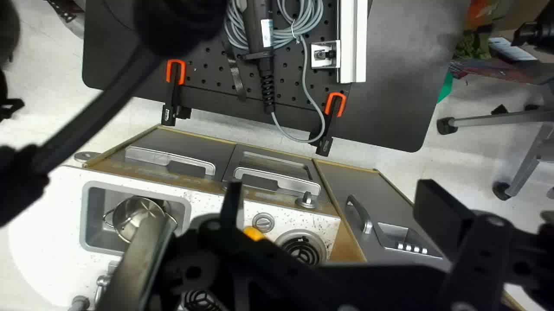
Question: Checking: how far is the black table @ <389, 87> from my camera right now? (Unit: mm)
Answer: Roughly 499 millimetres from the viewpoint.

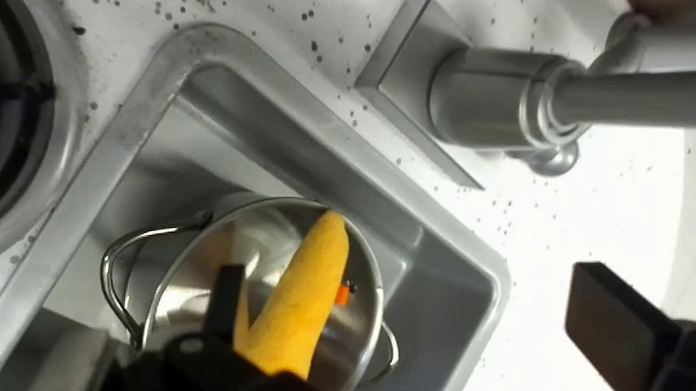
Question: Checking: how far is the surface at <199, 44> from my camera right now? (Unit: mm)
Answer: Roughly 235 millimetres from the viewpoint.

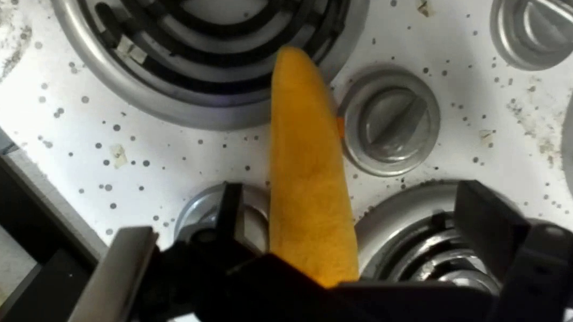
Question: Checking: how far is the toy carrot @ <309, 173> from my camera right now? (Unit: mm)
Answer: Roughly 152 millimetres from the viewpoint.

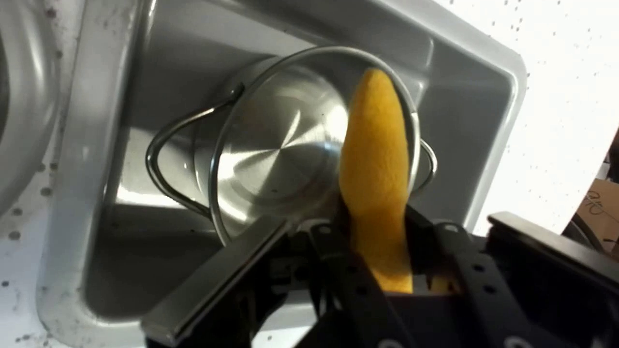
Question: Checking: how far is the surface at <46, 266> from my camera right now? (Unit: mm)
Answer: Roughly 130 millimetres from the viewpoint.

